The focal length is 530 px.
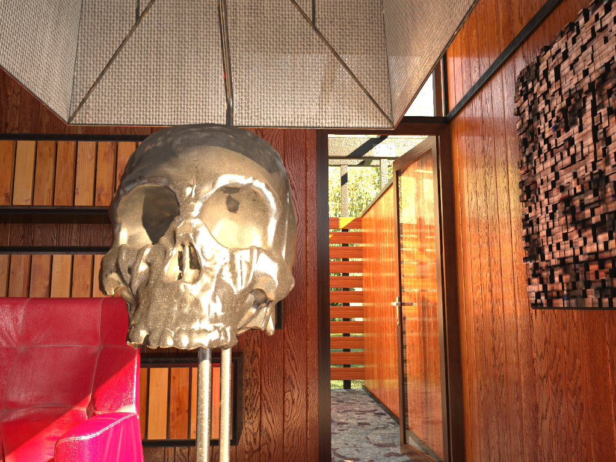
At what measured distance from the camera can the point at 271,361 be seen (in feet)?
9.03

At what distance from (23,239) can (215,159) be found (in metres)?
2.85

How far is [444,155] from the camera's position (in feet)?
9.67

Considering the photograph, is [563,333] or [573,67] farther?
[563,333]

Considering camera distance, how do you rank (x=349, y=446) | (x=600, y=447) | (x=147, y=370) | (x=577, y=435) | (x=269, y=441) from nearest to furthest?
(x=600, y=447) → (x=577, y=435) → (x=147, y=370) → (x=269, y=441) → (x=349, y=446)

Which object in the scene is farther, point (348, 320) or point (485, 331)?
point (348, 320)

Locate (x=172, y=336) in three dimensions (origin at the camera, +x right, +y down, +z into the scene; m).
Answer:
(-0.07, 0.05, 0.26)

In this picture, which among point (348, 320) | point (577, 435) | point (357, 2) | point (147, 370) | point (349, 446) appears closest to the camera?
point (357, 2)

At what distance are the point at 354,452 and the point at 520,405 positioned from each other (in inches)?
61.9

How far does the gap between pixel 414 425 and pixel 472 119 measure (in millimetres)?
1831

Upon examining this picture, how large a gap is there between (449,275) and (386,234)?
1903 millimetres

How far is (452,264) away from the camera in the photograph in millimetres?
2865

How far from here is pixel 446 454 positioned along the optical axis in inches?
111

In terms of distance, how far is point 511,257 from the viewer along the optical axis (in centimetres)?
218

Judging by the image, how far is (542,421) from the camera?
192cm

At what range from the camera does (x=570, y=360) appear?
1.74 metres

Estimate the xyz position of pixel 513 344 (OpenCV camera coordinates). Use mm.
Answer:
(832, 459, 2159)

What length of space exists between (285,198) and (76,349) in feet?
5.16

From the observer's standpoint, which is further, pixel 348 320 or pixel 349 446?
pixel 348 320

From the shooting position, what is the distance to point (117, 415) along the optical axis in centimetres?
132

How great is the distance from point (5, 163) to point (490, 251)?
2.28 meters

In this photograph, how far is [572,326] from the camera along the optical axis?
172 centimetres

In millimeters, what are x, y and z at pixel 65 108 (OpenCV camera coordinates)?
(-227, -114, 498)
